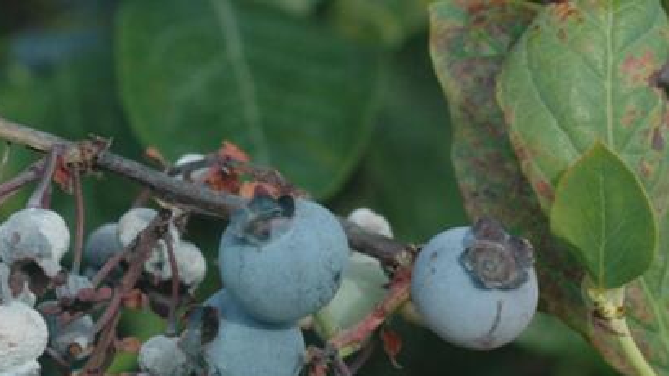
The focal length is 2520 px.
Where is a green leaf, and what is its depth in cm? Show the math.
Location: (606, 218)
Edges: (584, 154), (625, 283)
Size in the image = √((625 − 584)² + (283 − 154)²) = 135 px
Real size ≈ 1.4 cm
Distance from the camera = focal length × real size ÷ size in the image = 2520 × 1.4 ÷ 135 = 26.1 cm
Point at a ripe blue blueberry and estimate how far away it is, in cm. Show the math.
Location: (475, 285)
Edges: (431, 241), (520, 331)
Size in the image = √((520 − 431)² + (331 − 241)²) = 127 px
Real size ≈ 1.3 cm
Distance from the camera = focal length × real size ÷ size in the image = 2520 × 1.3 ÷ 127 = 25.8 cm
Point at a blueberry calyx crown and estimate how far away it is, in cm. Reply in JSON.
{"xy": [496, 255], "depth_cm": 25.6}
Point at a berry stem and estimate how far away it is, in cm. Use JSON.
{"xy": [102, 159], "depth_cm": 26.3}
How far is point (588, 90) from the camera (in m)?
0.290
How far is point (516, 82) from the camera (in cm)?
29.1
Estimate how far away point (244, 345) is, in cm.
26.0
